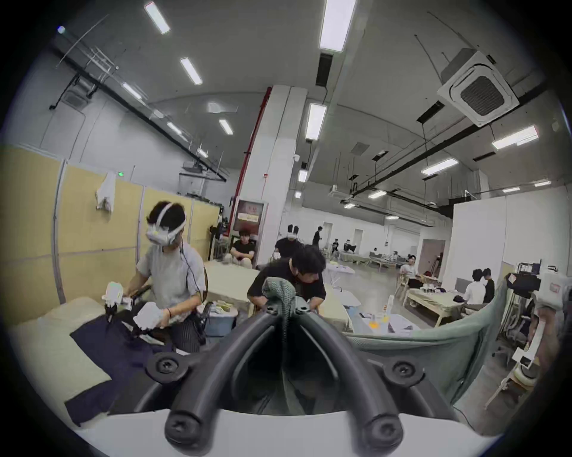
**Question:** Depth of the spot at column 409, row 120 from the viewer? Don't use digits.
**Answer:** three hundred sixty-three centimetres

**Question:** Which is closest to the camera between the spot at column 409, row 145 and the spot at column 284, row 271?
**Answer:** the spot at column 284, row 271

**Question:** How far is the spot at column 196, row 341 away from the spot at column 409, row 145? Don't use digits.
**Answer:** seven hundred forty-nine centimetres

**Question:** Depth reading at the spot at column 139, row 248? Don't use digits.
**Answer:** one hundred thirty-nine centimetres

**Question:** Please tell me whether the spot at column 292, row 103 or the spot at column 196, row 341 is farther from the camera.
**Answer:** the spot at column 292, row 103

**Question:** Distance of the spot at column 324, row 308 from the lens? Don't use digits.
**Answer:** one hundred sixty-two centimetres

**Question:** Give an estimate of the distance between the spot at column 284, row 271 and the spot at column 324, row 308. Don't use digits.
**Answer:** eighty-one centimetres

